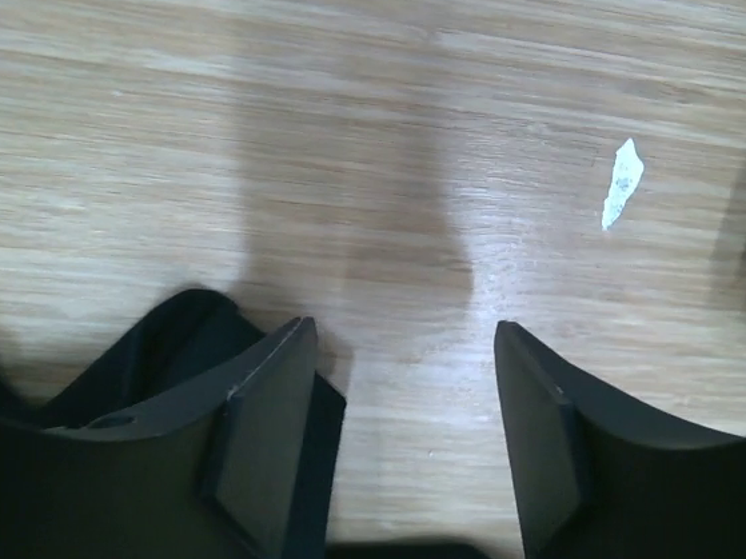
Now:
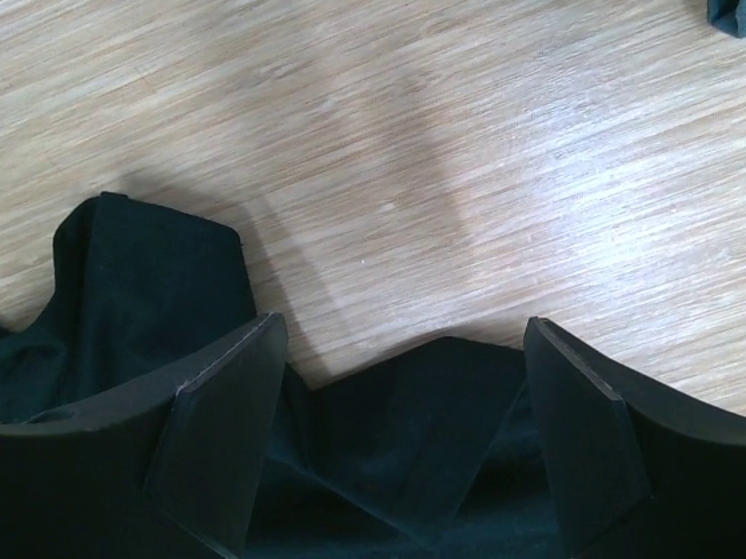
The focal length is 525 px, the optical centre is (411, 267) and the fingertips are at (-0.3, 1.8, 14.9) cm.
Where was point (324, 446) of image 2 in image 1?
out of view
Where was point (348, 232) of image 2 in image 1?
[432, 425]
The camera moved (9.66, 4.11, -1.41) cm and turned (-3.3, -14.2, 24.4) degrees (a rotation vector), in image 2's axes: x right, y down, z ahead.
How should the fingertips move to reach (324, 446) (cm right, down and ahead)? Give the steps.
In image 1: out of view, so can't triangulate
Depth by eye ≈ 18.9 cm
Right of the camera = (x - centre x) * depth / focal length = (324 - 411) * 18.9 / 525 = -3.1 cm
Down from the camera = (y - centre y) * depth / focal length = (446 - 267) * 18.9 / 525 = 6.4 cm
Offset = (right, down, depth) - fingertips = (-3.1, 6.4, 18.9) - (-0.3, 1.8, 14.9) = (-2.8, 4.6, 4.0) cm
Between the fingers? no
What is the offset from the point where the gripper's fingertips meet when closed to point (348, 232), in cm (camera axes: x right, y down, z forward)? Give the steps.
In image 1: (432, 425)
Lens distortion: small
Without the rotation = (432, 425) rotated by (3.3, 14.2, -24.4) degrees = (622, 349)
Shift in x = 622 - 348 = 274 px
Pixels from centre = 622 - 411 = 211 px
Depth = (focal length * move right - pixels from centre * move ahead) / shift = (525 * 9.66 - 211 * (-1.41)) / 274 = (5071.5 - (-297.51)) / 274 = 5369.01 / 274 = 19.6 cm
Right of the camera = (x - centre x) * depth / focal length = (348 - 411) * 19.6 / 525 = -2.4 cm
Down from the camera = (y - centre y) * depth / focal length = (232 - 267) * 19.6 / 525 = -1.3 cm
Offset = (right, down, depth) - fingertips = (-2.4, -1.3, 19.6) - (-0.3, 1.8, 14.9) = (-2.1, -3.1, 4.7) cm
Between the fingers? no
